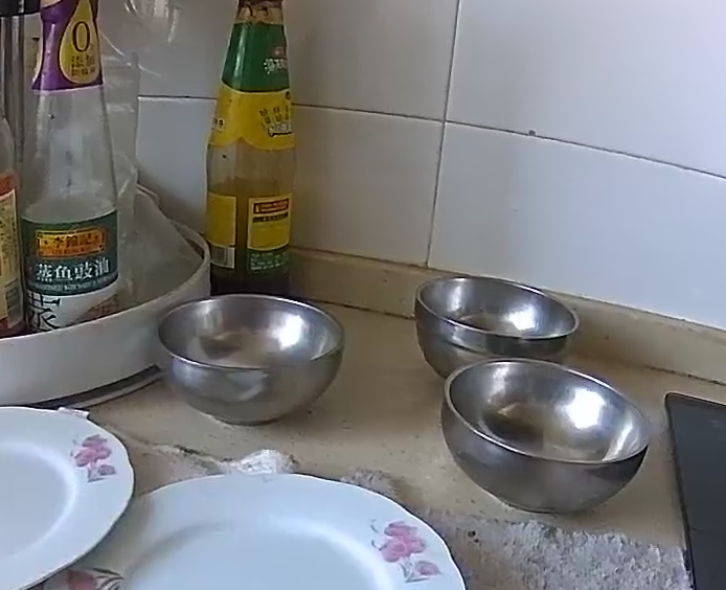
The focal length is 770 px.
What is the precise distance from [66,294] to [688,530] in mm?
388

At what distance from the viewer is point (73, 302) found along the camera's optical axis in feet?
1.483

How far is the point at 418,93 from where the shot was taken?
0.611m

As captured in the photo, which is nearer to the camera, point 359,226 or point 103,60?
point 103,60

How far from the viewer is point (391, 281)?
65.1cm

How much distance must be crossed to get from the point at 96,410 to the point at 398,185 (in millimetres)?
307

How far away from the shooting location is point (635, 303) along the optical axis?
0.616 metres

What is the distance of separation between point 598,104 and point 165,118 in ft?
1.204

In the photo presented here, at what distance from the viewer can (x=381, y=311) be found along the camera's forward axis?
0.660 meters

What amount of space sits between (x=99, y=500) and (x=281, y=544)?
92 millimetres

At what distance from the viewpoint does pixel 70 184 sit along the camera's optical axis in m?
0.435

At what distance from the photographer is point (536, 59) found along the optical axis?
1.897ft

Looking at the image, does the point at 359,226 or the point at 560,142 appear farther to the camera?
the point at 359,226

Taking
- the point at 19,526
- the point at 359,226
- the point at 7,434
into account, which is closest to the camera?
the point at 19,526

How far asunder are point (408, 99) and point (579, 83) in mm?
135

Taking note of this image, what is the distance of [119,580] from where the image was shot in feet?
1.009

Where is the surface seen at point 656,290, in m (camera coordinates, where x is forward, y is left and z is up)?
(0.607, -0.239, 0.010)

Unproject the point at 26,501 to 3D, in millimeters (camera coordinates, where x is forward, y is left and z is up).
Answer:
(353, 169, -97)

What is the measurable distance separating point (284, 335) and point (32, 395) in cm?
16.4

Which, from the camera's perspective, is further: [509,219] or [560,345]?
[509,219]

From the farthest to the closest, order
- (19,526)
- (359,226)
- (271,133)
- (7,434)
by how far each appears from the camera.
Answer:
(359,226) → (271,133) → (7,434) → (19,526)

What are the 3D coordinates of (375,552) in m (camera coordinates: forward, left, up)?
(0.328, -0.005, -0.112)

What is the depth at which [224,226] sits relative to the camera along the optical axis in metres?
0.595
